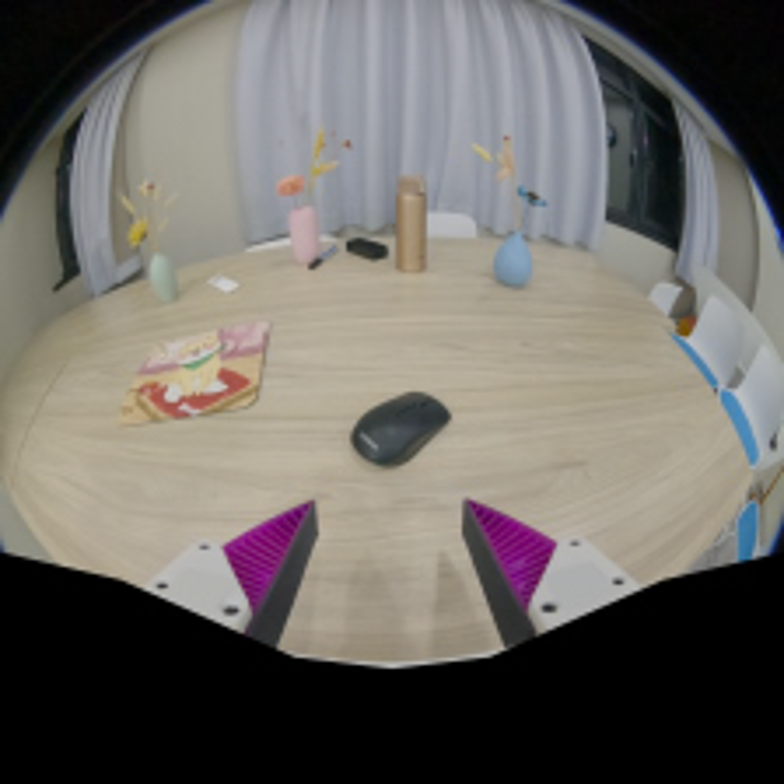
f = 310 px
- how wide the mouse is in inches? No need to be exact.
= 2
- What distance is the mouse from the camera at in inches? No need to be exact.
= 11
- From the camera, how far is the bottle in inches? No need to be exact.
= 20
